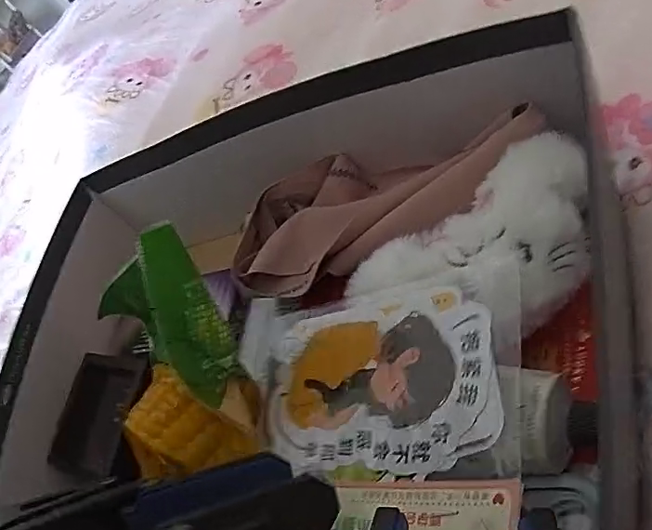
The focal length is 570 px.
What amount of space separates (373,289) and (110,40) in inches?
26.83

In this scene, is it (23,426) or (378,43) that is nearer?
(23,426)

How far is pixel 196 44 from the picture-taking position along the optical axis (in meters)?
0.607

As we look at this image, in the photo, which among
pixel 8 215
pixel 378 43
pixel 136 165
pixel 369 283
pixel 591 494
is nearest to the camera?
pixel 591 494

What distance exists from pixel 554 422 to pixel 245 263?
16.1 centimetres

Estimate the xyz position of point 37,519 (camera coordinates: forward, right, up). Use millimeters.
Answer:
(155, -98, -73)

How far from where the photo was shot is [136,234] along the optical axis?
1.228 ft

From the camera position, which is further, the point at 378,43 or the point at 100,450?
the point at 378,43

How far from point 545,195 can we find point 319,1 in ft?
1.363

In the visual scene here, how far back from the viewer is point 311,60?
17.98 inches

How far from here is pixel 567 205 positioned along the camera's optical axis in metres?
0.183

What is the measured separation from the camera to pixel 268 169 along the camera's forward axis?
301 mm

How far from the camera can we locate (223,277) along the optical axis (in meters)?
0.309

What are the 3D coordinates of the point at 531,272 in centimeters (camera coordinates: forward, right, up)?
(17.5, 6.5, -0.2)

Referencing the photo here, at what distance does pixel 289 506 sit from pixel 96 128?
0.533m

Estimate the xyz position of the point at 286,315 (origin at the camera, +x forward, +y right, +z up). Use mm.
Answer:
(272, -19, -24)

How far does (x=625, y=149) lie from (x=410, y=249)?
0.428 ft

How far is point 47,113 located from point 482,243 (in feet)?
2.428

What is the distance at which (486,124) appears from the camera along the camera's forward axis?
9.71 inches

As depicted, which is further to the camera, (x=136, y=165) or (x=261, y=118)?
(x=136, y=165)

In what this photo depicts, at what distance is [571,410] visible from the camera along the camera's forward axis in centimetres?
15.6

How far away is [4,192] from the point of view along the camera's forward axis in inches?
29.84

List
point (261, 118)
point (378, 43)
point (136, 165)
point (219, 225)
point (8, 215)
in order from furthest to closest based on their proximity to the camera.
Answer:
1. point (8, 215)
2. point (378, 43)
3. point (219, 225)
4. point (136, 165)
5. point (261, 118)
